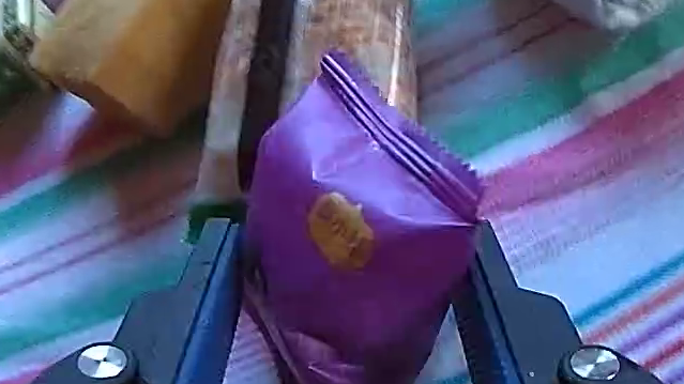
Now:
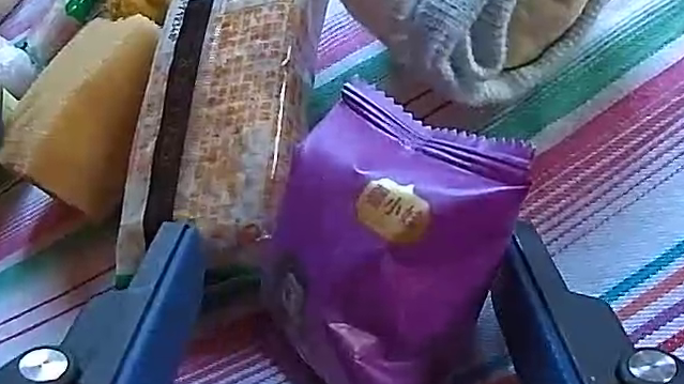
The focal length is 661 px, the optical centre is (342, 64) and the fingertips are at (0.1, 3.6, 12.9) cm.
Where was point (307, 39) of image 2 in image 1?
out of view
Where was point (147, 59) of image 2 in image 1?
out of view
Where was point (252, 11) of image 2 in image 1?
out of view
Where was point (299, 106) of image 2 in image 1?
[411, 30]
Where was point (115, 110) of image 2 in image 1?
[191, 19]
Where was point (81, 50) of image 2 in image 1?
out of view
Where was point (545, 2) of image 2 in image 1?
out of view
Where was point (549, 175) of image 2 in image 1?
[678, 99]
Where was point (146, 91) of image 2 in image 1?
[233, 1]
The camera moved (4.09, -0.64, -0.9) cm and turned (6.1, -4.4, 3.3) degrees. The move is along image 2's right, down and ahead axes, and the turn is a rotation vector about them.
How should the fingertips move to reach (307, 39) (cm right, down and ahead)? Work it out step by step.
Same point in image 1: out of view, so can't triangulate
Depth by eye ≈ 17.6 cm
Right of the camera = (x - centre x) · depth / focal length = (307 - 342) · 17.6 / 661 = -0.9 cm
Down from the camera = (y - centre y) · depth / focal length = (39 - 64) · 17.6 / 661 = -0.7 cm
Offset = (right, down, depth) - fingertips = (-0.9, -0.7, 17.6) - (0.1, 3.6, 12.9) = (-1.0, -4.3, 4.7) cm
Between the fingers? no
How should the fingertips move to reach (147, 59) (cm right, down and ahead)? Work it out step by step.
Same point in image 1: out of view, so can't triangulate
Depth by eye ≈ 19.2 cm
Right of the camera ≈ -5.9 cm
Down from the camera ≈ -0.2 cm
Offset = (right, down, depth) - fingertips = (-5.9, -0.2, 19.2) - (0.1, 3.6, 12.9) = (-6.0, -3.8, 6.3) cm
Between the fingers? no
